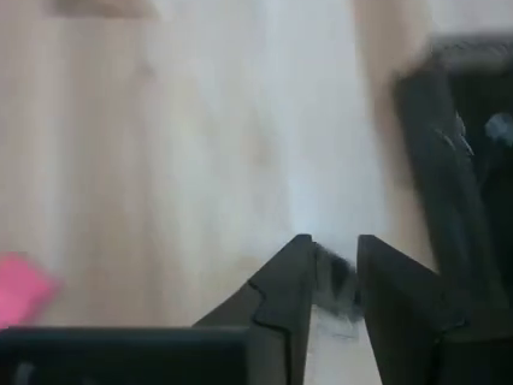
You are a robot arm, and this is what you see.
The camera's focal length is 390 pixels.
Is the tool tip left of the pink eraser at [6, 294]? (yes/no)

No

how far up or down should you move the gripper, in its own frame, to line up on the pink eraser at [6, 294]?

1.0 inches down

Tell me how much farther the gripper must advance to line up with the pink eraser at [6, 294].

Approximately 0.4 inches

